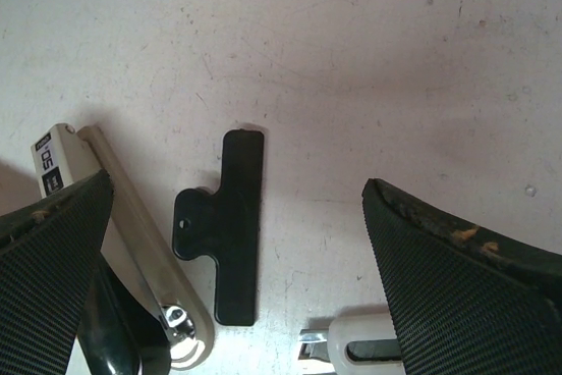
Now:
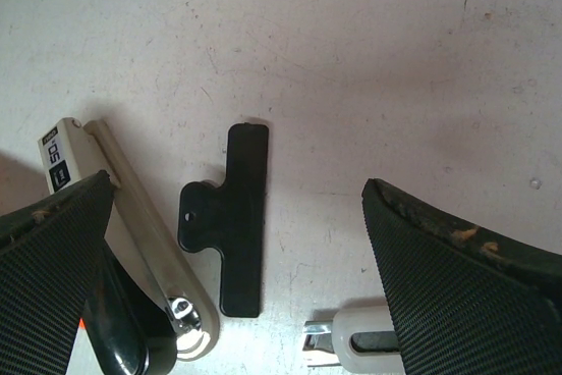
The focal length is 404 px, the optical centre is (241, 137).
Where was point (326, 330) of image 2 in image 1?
[321, 339]
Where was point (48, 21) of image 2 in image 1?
[42, 26]
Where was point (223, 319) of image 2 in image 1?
[218, 327]
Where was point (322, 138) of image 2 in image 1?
[317, 144]
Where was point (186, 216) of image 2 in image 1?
[181, 223]
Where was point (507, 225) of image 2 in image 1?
[503, 233]
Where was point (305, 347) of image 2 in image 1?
[301, 356]
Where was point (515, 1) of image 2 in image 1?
[509, 9]
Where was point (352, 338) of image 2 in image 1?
[348, 347]
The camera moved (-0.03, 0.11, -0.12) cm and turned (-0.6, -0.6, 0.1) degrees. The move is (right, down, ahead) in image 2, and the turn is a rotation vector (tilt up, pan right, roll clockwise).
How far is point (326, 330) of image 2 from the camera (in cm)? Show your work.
In image 1: (321, 339)
Lens distortion: small
Corrected for the turn = (321, 339) rotated by (0.6, 0.6, -0.1) degrees = (325, 334)
Disparity in y = 334 − 330 = 4 px, too small to triangulate
Depth ≈ 19.2 cm
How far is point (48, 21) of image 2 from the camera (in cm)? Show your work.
In image 1: (42, 26)
Lens distortion: small
Corrected for the turn = (42, 26) rotated by (0.6, 0.6, -0.1) degrees = (46, 22)
Disparity in x = 46 − 48 = -2 px, too small to triangulate
Depth ≈ 28.9 cm
